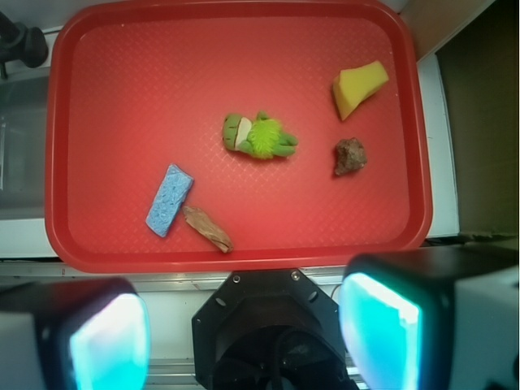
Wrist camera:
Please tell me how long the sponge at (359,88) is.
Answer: ~62 millimeters
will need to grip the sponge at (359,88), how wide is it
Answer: ~38 millimeters
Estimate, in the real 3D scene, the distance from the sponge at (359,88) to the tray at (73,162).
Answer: ~308 millimeters
